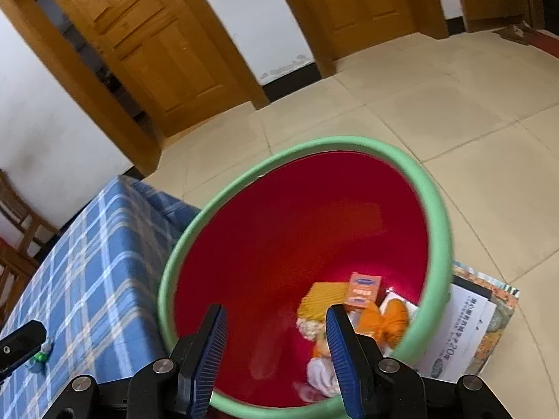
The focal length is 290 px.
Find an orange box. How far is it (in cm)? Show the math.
Position in the image: (362, 288)
Edge pixels: (347, 287), (377, 295)
Span in pixels = sqrt((377 - 347)**2 + (295 - 287)**2) = 31 px
Real span ~ 4.2 cm
Depth = focal length * real span / span in pixels = 290 * 4.2 / 31 = 39.3 cm
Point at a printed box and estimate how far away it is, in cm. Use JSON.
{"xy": [470, 323], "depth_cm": 30.8}
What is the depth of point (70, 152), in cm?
149.6
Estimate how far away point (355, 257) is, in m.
0.378
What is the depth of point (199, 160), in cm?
153.6
